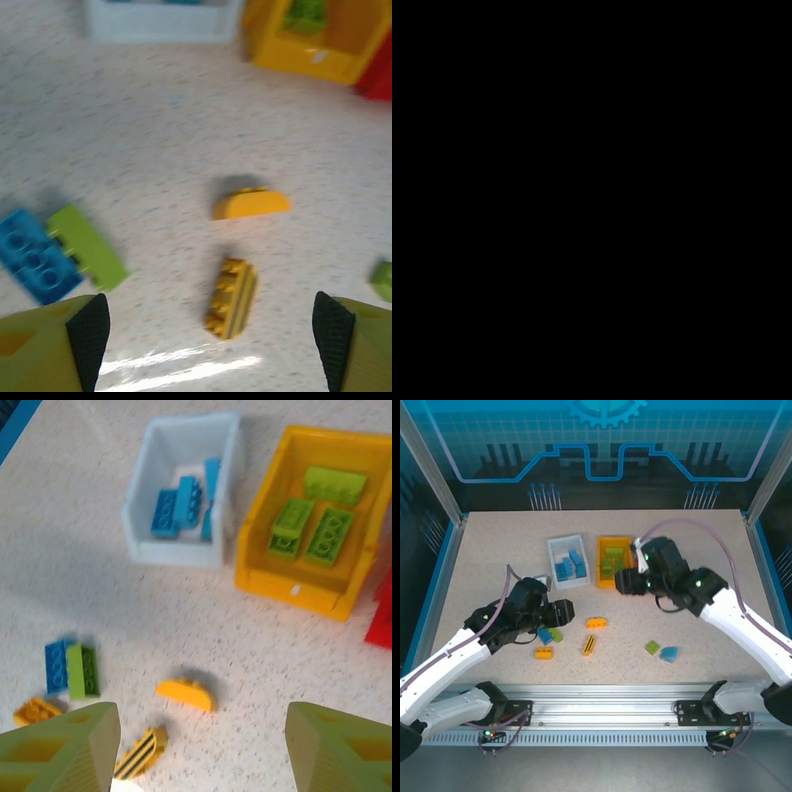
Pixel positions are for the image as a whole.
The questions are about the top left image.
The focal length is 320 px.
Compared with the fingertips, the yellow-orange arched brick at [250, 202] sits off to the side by 0.031 m to the right.
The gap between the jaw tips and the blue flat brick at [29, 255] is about 0.162 m.
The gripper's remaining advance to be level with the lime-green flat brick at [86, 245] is 0.103 m.
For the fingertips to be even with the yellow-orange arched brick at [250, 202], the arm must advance 0.162 m.
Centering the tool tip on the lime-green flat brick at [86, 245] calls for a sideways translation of 0.083 m to the left.
